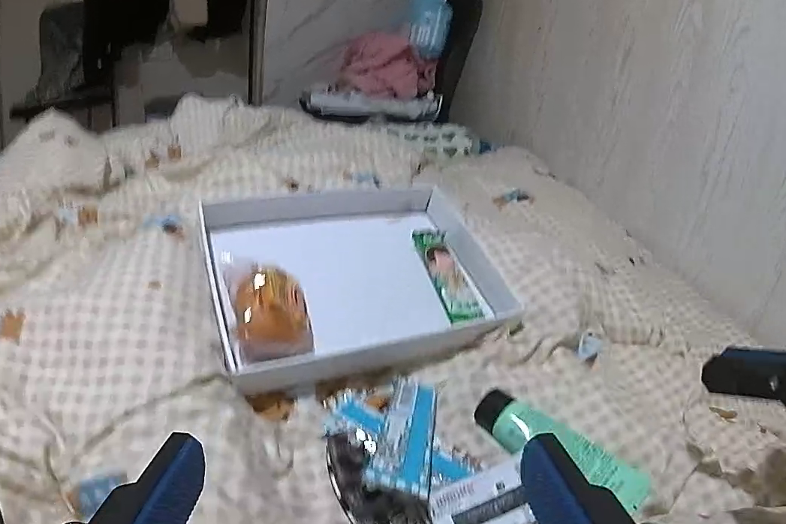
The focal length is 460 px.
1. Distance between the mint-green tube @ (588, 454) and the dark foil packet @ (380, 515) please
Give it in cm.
roughly 15.6 centimeters
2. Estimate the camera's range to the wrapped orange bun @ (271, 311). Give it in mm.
roughly 348 millimeters
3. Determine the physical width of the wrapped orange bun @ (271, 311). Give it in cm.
roughly 6.0 centimeters
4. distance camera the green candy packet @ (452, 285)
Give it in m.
roughly 0.456 meters
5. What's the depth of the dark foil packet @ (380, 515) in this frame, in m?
roughly 0.276 meters
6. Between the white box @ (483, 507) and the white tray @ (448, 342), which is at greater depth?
the white tray
